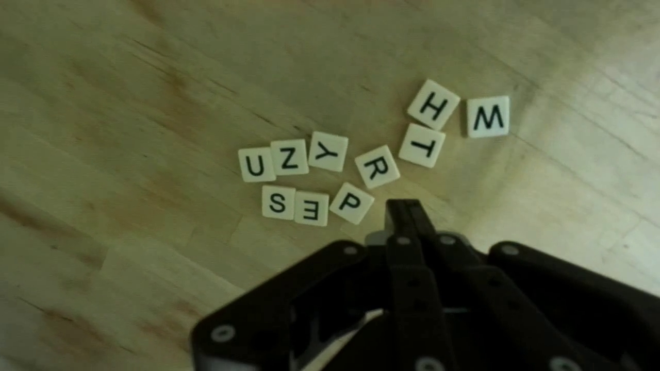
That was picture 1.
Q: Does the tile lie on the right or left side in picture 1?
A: right
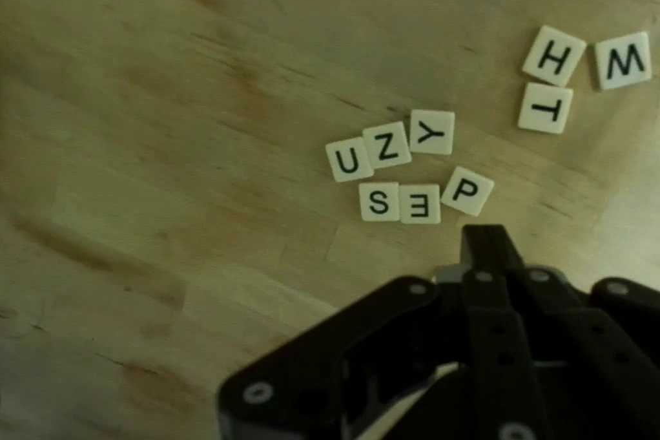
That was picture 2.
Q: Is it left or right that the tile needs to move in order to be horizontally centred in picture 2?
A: left
